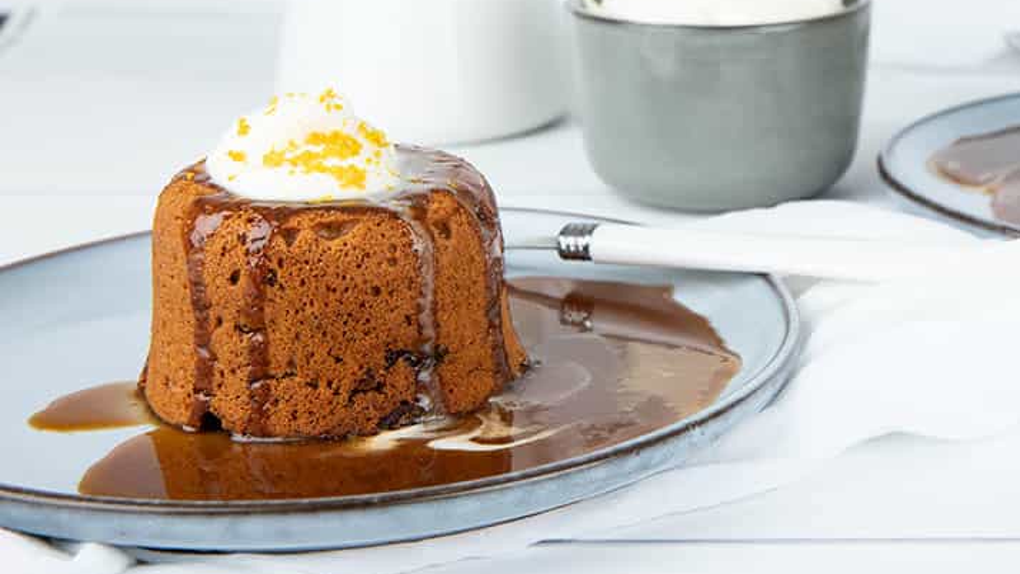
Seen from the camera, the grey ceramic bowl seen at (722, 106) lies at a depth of 87 centimeters.
